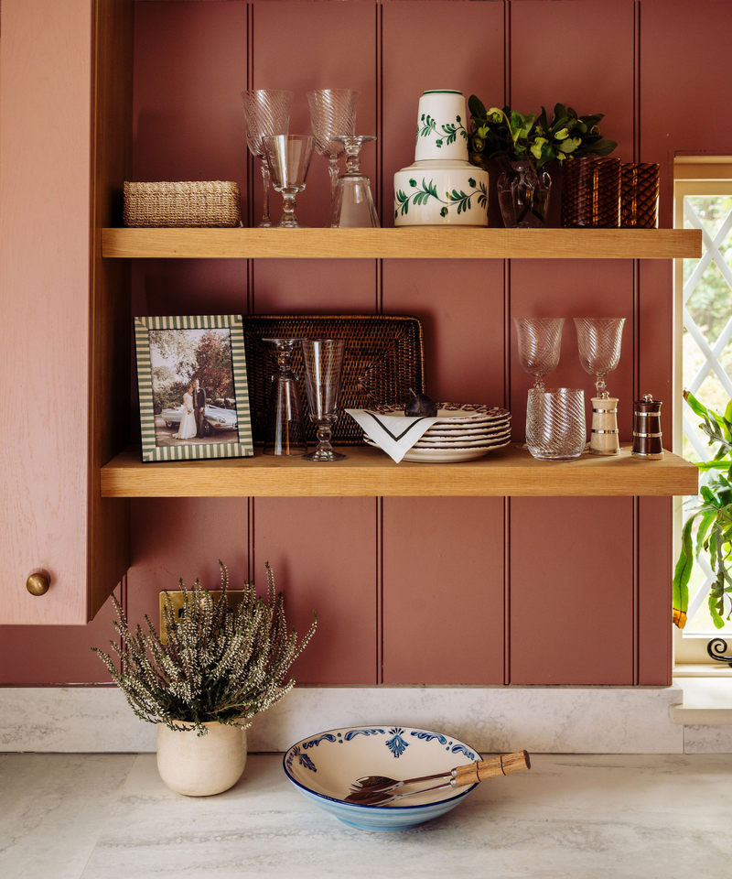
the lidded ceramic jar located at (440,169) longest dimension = 0.7 feet
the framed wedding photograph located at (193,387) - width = 0.5 feet
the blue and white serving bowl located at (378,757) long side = 1.0 feet
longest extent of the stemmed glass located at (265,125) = 0.7 feet
